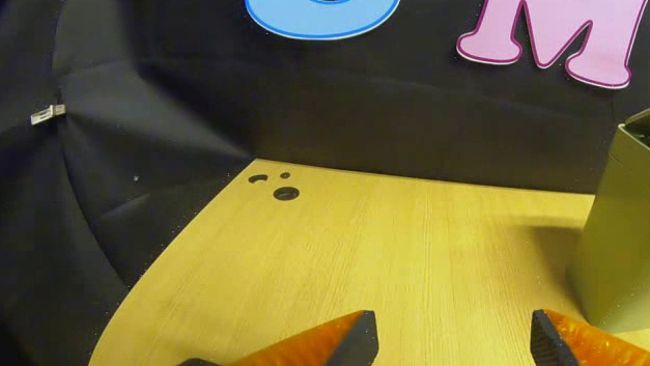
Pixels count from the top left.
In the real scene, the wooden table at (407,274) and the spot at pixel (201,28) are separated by 24 inches, point to point.
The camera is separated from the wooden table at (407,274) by 19 inches.
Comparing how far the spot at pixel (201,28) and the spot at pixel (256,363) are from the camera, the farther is the spot at pixel (201,28).
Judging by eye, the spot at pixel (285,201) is 26 inches from the camera.
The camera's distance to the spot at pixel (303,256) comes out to 21 inches.
